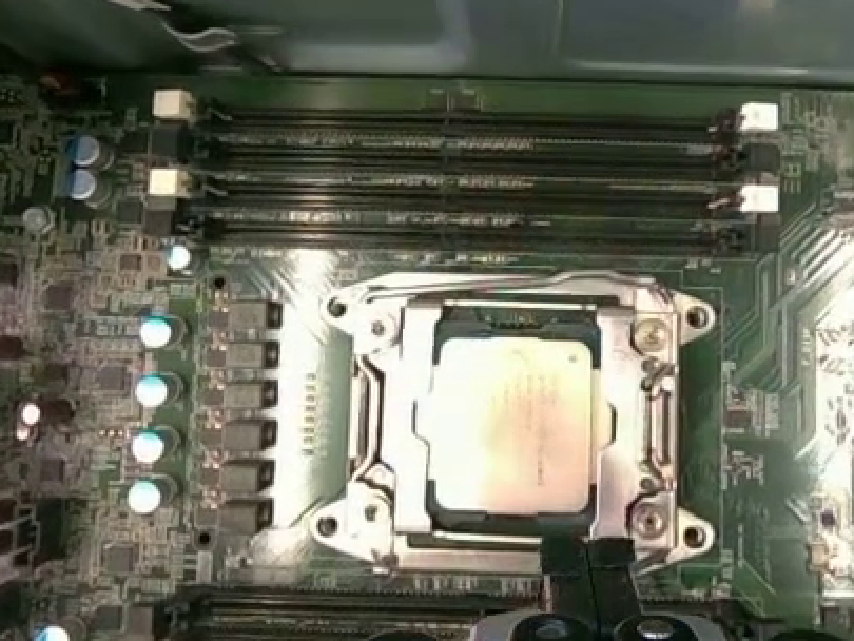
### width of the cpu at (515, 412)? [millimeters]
44 millimeters

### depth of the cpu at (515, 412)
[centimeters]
20.9 centimeters

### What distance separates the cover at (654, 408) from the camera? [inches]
8.3 inches

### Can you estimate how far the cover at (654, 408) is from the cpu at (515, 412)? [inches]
1.4 inches

